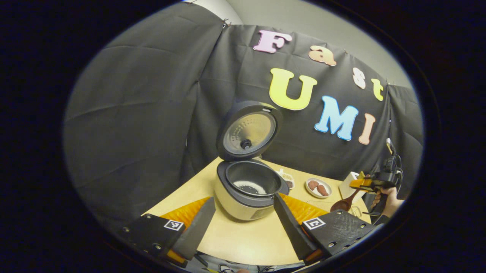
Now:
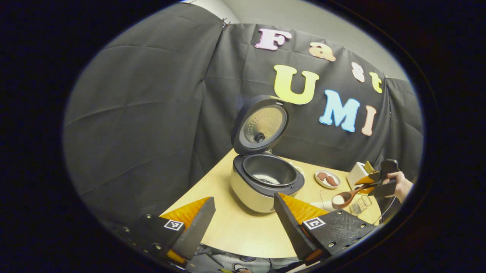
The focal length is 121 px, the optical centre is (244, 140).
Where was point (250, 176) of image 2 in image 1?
[230, 184]
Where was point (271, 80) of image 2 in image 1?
[266, 84]
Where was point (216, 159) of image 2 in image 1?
[207, 162]
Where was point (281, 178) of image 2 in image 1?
[267, 187]
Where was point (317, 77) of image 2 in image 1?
[315, 82]
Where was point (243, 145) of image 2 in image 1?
[228, 151]
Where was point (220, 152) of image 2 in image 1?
[212, 154]
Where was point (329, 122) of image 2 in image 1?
[325, 129]
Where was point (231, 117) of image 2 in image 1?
[223, 120]
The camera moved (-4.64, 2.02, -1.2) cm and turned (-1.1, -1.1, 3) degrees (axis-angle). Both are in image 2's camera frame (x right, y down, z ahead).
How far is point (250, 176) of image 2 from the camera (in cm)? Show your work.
Match in image 1: (230, 184)
Lens distortion: too large to triangulate
Estimated depth ≈ 37.6 cm
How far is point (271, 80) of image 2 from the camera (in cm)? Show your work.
Match in image 1: (266, 84)
Lens distortion: too large to triangulate
Estimated depth ≈ 81.6 cm
